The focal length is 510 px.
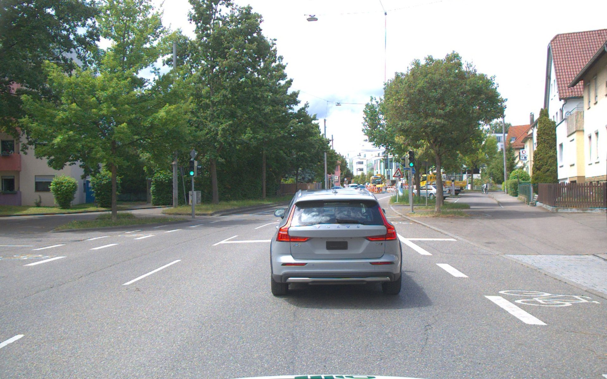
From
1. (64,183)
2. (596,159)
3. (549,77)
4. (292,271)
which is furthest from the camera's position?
(549,77)

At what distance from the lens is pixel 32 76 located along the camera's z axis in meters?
24.6

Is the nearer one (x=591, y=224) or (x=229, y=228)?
(x=591, y=224)

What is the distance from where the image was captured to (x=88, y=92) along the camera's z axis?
22.9 m

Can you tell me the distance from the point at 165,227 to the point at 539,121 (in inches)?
1207

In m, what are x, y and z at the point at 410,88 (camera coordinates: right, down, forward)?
(4.59, -4.19, 23.00)

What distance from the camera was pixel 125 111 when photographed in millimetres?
22174

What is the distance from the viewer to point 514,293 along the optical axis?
7545 millimetres

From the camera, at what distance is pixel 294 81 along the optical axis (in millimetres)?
50231

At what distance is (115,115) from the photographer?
22.2 metres

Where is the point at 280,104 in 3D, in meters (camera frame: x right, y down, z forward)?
(-2.18, -6.05, 39.61)

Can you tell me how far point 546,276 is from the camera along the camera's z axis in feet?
29.6

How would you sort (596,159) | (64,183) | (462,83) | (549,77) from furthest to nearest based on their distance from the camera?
(549,77) → (64,183) → (596,159) → (462,83)

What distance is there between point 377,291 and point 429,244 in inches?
273

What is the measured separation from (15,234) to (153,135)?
761cm

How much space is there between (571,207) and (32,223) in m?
27.6

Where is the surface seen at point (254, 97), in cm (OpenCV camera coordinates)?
(-362, -571, 3431)

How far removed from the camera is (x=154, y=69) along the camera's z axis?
24905mm

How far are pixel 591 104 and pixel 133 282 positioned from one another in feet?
97.5

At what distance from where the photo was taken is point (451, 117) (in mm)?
23834

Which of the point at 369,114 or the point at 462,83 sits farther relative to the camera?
the point at 369,114

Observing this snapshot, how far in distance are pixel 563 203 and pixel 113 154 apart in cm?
2211

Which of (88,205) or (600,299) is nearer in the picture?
(600,299)
